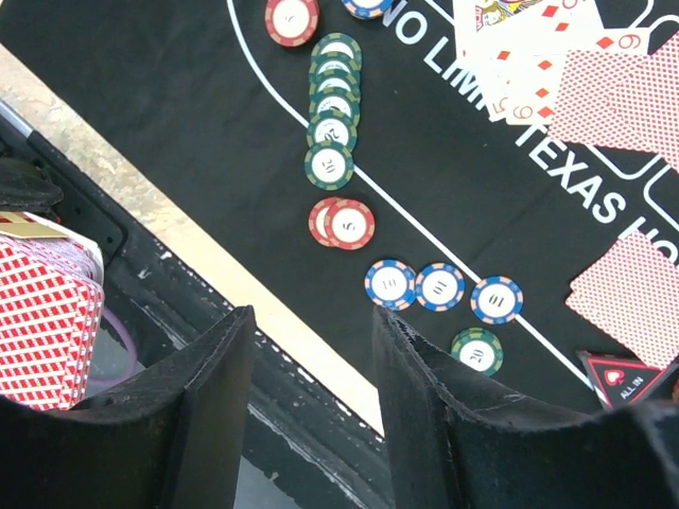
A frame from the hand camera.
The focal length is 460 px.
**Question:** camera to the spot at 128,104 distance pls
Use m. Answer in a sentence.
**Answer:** The distance between the lens and the spot at 128,104 is 0.391m.

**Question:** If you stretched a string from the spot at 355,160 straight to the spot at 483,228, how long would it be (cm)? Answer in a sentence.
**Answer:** The straight-line distance between the spot at 355,160 and the spot at 483,228 is 11.4cm.

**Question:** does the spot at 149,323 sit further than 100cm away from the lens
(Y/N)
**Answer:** N

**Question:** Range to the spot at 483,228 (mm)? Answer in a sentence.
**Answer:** Relative to the camera, the spot at 483,228 sits at a depth of 367mm.

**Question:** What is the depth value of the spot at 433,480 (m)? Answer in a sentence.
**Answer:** The camera is separated from the spot at 433,480 by 0.076m.

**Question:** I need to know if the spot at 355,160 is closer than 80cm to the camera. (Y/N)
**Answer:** Y

